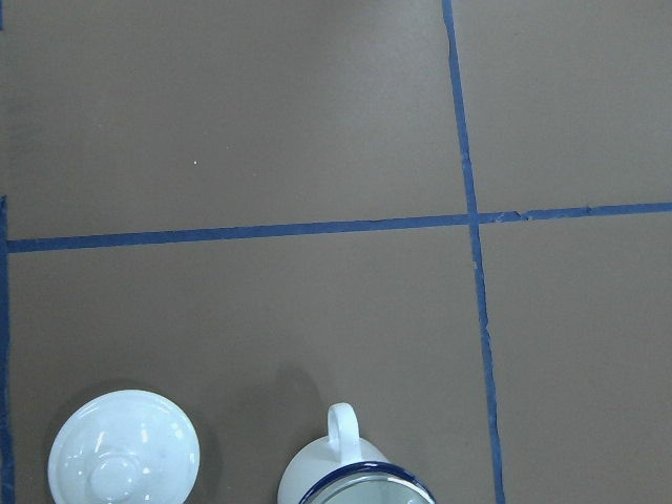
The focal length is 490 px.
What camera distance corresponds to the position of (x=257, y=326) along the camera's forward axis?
41.2cm

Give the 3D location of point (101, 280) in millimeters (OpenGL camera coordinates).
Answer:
(-188, -21, -390)

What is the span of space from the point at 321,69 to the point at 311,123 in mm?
52

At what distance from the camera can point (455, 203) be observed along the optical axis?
1.513ft

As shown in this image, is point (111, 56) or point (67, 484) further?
point (111, 56)

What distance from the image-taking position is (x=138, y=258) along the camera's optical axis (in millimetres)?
397

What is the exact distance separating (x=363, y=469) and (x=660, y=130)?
47.3cm

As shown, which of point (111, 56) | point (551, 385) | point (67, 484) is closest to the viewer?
point (67, 484)

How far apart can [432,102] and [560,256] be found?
0.197 m

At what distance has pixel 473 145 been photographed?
47.1 centimetres

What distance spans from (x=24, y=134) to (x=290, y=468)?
344 mm

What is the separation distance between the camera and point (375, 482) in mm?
322

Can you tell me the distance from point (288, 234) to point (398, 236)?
10.1cm

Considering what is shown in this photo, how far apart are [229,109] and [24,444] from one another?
31.3cm

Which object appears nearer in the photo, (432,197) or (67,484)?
(67,484)

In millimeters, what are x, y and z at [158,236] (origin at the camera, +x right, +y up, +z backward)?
(-147, 14, -402)

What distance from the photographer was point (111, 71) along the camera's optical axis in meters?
0.407

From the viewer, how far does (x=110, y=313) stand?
15.34 inches

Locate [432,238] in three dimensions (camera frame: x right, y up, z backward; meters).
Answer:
(0.089, 0.014, -0.453)

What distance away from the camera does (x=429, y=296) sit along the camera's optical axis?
0.447 metres

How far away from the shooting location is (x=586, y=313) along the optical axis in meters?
0.481

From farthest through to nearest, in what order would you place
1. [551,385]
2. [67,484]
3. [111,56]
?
[551,385] > [111,56] > [67,484]

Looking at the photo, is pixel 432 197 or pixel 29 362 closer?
pixel 29 362
